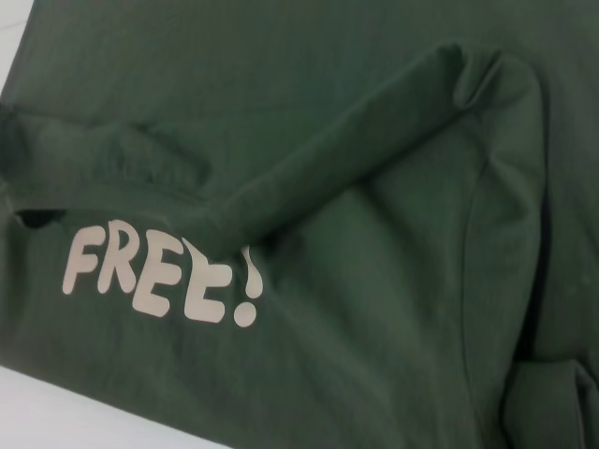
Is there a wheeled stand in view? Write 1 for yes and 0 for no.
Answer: 0
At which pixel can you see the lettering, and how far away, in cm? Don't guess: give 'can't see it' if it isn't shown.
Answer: (164, 273), 35 centimeters
